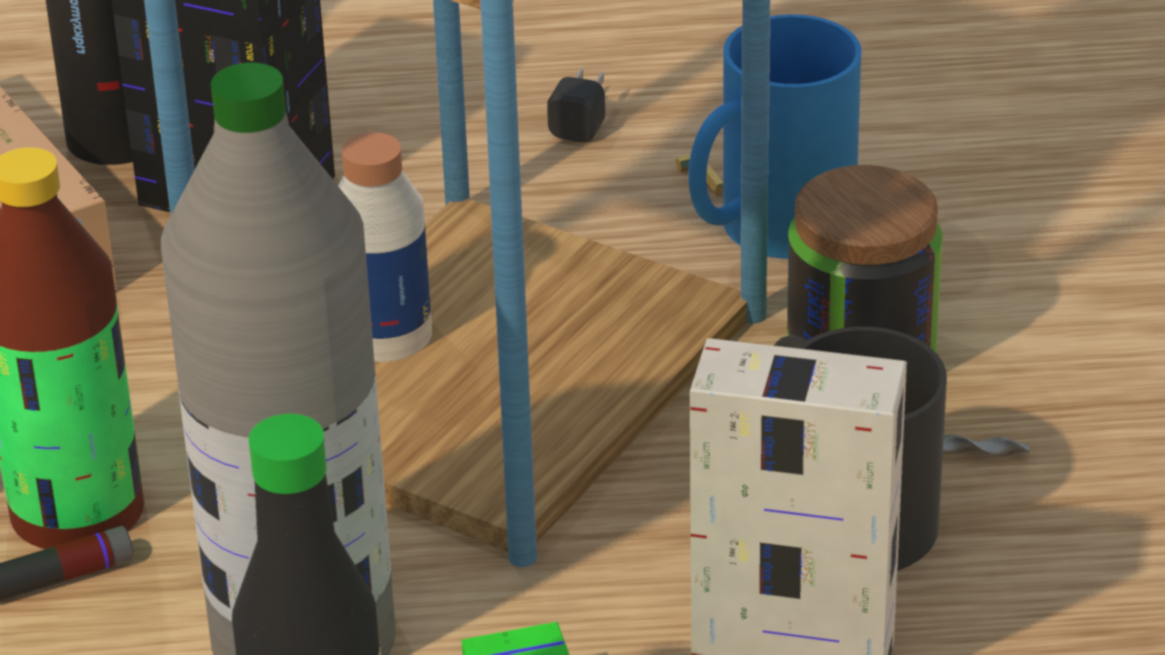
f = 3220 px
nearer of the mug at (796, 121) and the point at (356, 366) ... The point at (356, 366).
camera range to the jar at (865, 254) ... 5 ft.
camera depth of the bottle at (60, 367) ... 5 ft.
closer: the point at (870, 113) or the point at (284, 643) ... The point at (284, 643).
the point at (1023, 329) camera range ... 6 ft.
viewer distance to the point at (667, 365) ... 5 ft.
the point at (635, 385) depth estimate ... 5 ft.
